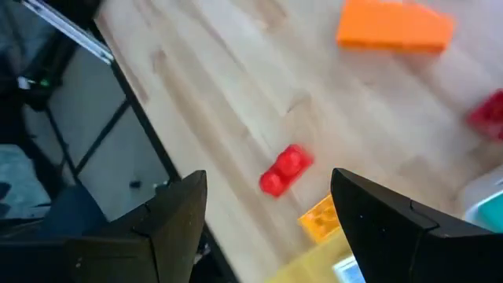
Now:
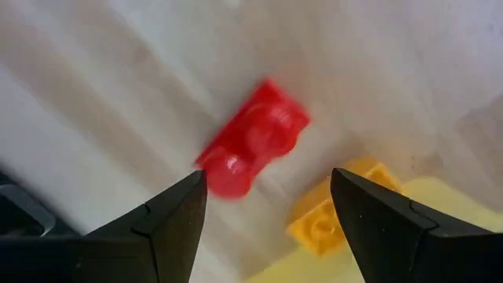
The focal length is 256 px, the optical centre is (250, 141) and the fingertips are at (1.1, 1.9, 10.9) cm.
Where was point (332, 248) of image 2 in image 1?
[324, 236]
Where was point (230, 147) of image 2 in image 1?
[273, 169]
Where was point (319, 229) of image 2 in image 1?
[317, 222]
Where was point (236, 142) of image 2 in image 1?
[276, 167]
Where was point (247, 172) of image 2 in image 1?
[280, 184]
